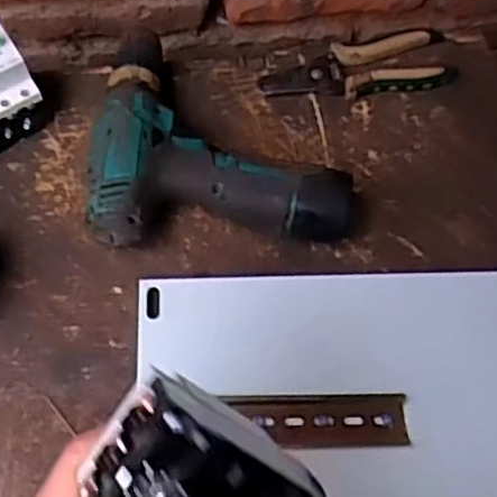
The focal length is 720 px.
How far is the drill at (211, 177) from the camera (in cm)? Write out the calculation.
Edge pixels: (87, 178), (353, 178)
Physical size across the view ≈ 20.7 cm
Size in the image = 353 - 87 = 266 px
Depth = focal length × physical size / size in the image = 720 × 20.7 / 266 = 56.0 cm
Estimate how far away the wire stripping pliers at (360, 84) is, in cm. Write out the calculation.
Edge pixels: (265, 94), (444, 64)
Physical size across the view ≈ 15.6 cm
Size in the image = √((444 - 265)² + (94 - 64)²) = 181 px
Depth = focal length × physical size / size in the image = 720 × 15.6 / 181 = 62.1 cm
